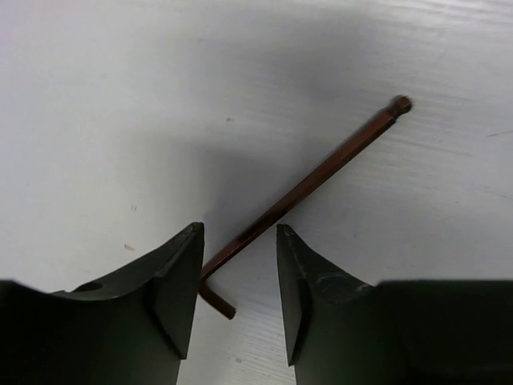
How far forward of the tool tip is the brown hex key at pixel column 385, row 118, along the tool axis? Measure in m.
About 0.013 m
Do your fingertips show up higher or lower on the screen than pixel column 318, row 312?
Higher
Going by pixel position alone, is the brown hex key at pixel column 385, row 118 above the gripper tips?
Yes
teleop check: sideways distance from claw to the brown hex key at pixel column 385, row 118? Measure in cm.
Right: 5.5 cm
